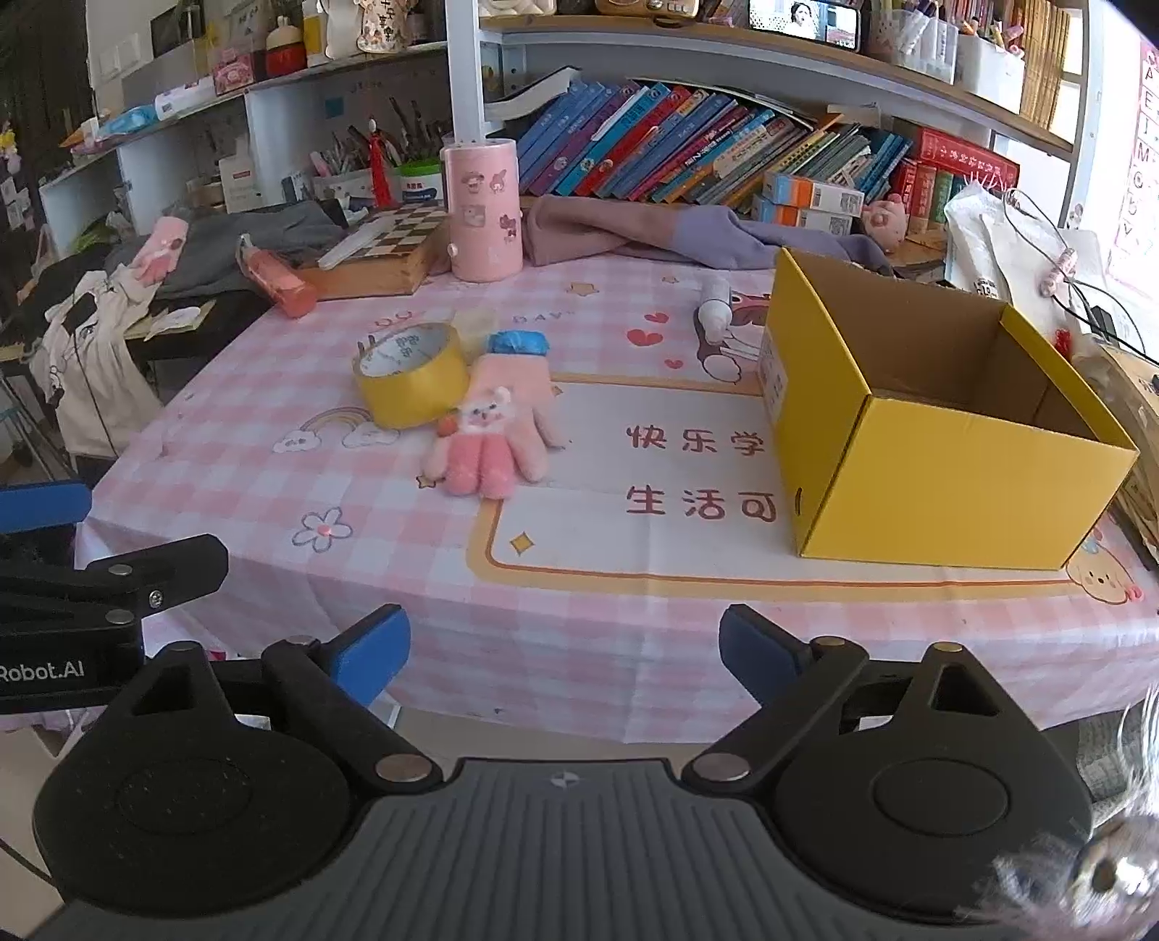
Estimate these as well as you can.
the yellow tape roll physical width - 7.7 centimetres.
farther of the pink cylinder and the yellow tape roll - The pink cylinder.
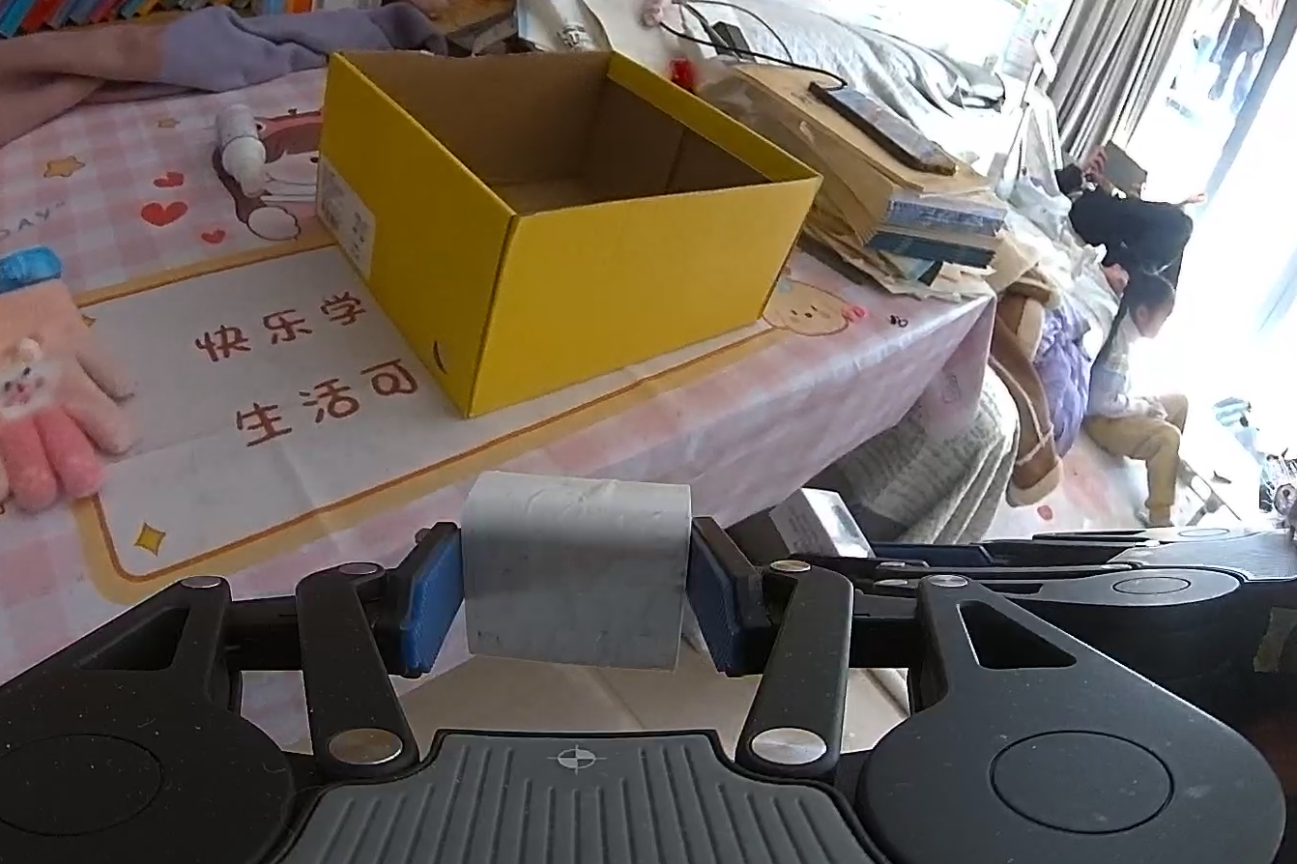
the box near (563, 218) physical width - 28.3 centimetres.
